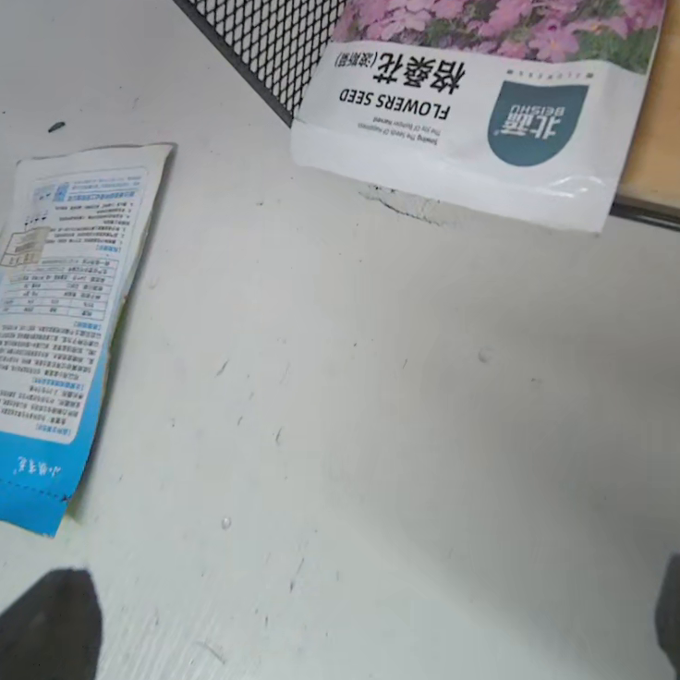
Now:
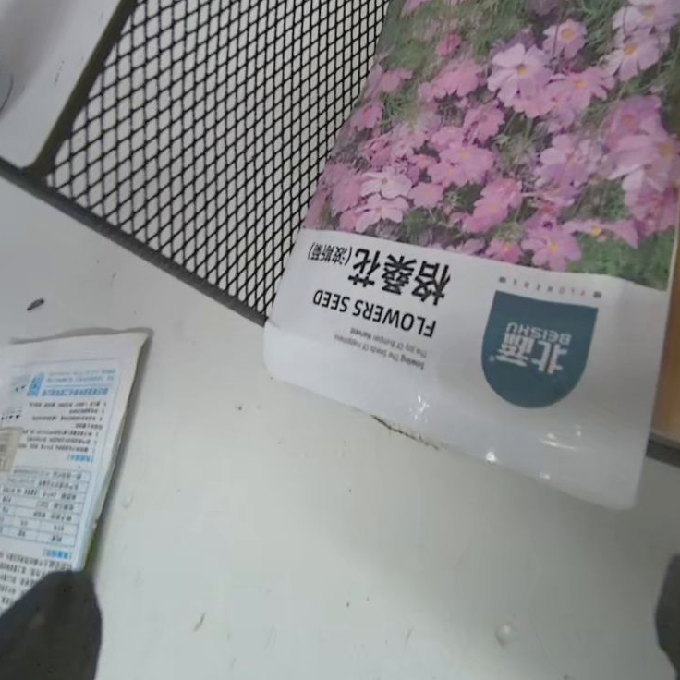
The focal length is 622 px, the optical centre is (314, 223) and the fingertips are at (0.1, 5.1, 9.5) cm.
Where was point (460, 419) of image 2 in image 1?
[464, 182]
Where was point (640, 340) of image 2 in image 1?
[620, 112]
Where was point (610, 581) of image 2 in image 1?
[575, 313]
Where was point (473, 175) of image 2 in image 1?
out of view
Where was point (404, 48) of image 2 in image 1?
out of view
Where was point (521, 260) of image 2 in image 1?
[527, 56]
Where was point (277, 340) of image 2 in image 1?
[304, 133]
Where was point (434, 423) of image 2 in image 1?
[442, 187]
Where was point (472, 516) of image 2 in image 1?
[464, 274]
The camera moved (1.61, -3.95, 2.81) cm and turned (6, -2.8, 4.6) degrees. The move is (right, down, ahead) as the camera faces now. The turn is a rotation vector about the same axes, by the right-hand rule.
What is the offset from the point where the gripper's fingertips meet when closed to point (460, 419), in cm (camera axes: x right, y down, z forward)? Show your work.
Match in image 1: (464, 182)
Lens distortion: small, but non-square pixels can throw off triangulation
Depth by eye ≈ 15.6 cm
Right of the camera ≈ 3.6 cm
Down from the camera ≈ 4.6 cm
Offset = (right, down, depth) - fingertips = (3.6, 4.6, 15.6) - (0.1, 5.1, 9.5) = (3.5, -0.5, 6.1) cm
Between the fingers? no
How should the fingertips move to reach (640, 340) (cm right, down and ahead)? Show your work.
Match in image 1: (620, 112)
Lens distortion: small, but non-square pixels can throw off triangulation
Depth by eye ≈ 13.7 cm
Right of the camera ≈ 7.2 cm
Down from the camera ≈ 2.4 cm
Offset = (right, down, depth) - fingertips = (7.2, 2.4, 13.7) - (0.1, 5.1, 9.5) = (7.1, -2.7, 4.2) cm
Between the fingers? no
